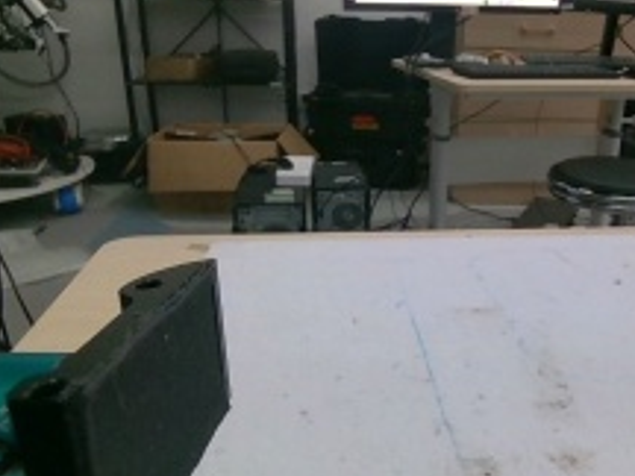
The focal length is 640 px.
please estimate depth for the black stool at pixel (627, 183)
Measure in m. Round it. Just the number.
1.2

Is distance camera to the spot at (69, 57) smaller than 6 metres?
yes

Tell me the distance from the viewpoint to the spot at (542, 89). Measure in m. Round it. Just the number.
1.4

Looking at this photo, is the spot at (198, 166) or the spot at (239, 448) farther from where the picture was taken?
spot at (198, 166)

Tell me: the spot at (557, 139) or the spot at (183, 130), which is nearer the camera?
spot at (557, 139)

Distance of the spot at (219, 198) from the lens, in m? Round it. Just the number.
2.7

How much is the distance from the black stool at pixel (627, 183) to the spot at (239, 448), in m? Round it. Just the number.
1.2

